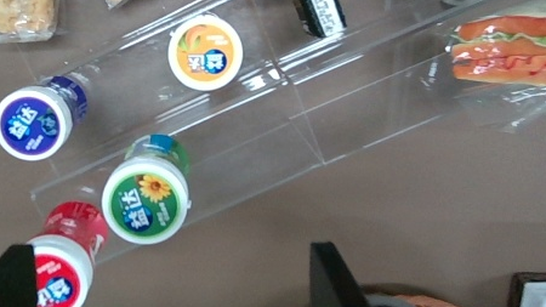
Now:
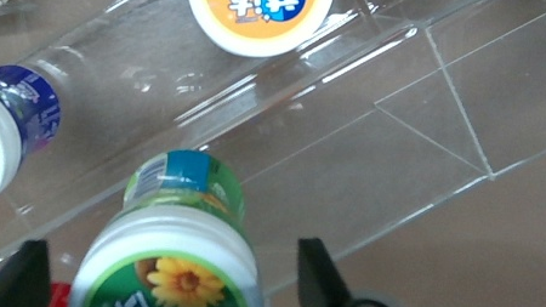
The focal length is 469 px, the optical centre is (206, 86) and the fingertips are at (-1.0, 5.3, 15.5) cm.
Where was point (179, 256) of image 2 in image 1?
[153, 175]
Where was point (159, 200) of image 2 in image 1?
[145, 154]
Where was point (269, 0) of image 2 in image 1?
[208, 63]
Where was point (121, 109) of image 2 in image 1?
[124, 108]
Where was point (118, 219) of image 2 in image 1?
[125, 161]
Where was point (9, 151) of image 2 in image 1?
[67, 126]
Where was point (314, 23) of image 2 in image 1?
[230, 76]
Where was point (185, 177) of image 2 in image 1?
[158, 146]
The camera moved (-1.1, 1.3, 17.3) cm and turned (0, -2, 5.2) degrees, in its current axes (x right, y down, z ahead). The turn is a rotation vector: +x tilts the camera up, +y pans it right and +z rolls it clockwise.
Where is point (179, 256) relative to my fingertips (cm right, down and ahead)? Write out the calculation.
In image 1: (153, 175)
Lens distortion: small
With the camera's turn undone = (153, 175) rotated by (0, 2, -5.2) degrees = (178, 178)
Parallax in y = 178 - 256 = -78 px
Pixels from centre = 178 - 86 = 92 px
Depth = (focal length · move down - pixels from centre · move ahead) / parallax = (469 · 1.3 - 92 · 17.3) / (-78) = (609.7 - 1591.6) / (-78) = -981.9 / (-78) = 12.6 cm
Right of the camera = (x - centre x) · depth / focal length = (179 - 206) · 12.6 / 469 = -0.7 cm
Down from the camera = (y - centre y) · depth / focal length = (256 - 86) · 12.6 / 469 = 4.6 cm
From the fingertips = (right, down, depth) - fingertips = (-0.7, 4.6, 12.6) - (-1.0, 5.3, 15.5) = (0.3, -0.7, -2.9) cm
Between the fingers? maybe
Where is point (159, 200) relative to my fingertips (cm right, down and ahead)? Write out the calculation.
In image 1: (145, 154)
Lens distortion: small
With the camera's turn undone = (145, 154) rotated by (0, 2, -5.2) degrees = (168, 158)
Parallax in y = 158 - 200 = -42 px
Pixels from centre = 158 - 86 = 72 px
Depth = (focal length · move down - pixels from centre · move ahead) / parallax = (469 · 1.3 - 72 · 17.3) / (-42) = (609.7 - 1245.6) / (-42) = -635.9 / (-42) = 15.1 cm
Right of the camera = (x - centre x) · depth / focal length = (159 - 206) · 15.1 / 469 = -1.5 cm
Down from the camera = (y - centre y) · depth / focal length = (200 - 86) · 15.1 / 469 = 3.7 cm
From the fingertips = (right, down, depth) - fingertips = (-1.5, 3.7, 15.1) - (-1.0, 5.3, 15.5) = (-0.5, -1.6, -0.4) cm
Between the fingers? maybe
